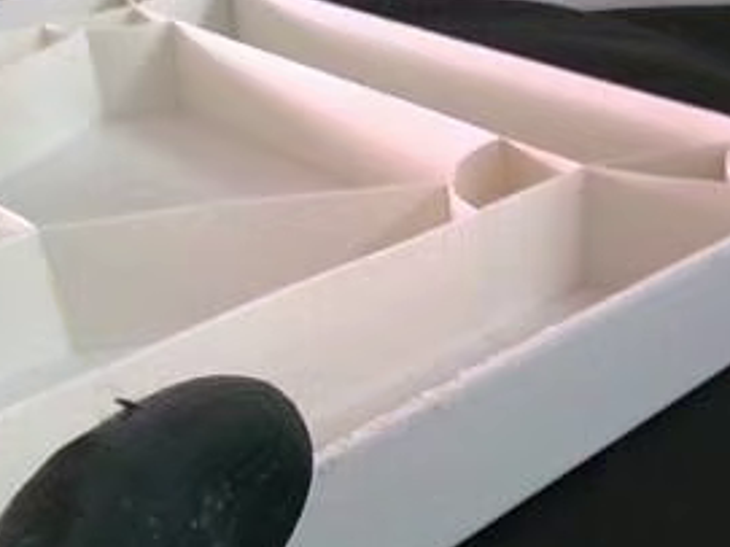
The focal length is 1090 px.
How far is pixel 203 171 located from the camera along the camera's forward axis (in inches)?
14.67

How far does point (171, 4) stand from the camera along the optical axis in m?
0.48

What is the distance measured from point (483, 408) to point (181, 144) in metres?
0.23

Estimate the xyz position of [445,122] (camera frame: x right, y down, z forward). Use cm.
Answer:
(2.3, -4.2, 30.4)

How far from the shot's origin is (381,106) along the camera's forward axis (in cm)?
33.1

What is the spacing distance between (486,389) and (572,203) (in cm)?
9.7

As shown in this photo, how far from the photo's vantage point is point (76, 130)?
402mm

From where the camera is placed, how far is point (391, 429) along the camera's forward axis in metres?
0.18

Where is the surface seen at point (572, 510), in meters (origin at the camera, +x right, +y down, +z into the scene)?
(0.042, 0.048, 0.215)

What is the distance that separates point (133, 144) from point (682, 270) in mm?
231

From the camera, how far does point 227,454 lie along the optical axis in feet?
0.28

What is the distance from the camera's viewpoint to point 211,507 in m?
0.08

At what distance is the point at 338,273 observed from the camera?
9.19 inches

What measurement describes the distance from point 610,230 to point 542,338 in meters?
0.09

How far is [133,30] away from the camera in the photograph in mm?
427

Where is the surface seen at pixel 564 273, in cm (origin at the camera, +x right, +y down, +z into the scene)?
(5.2, 0.0, 28.0)

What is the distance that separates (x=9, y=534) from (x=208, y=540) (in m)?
0.01
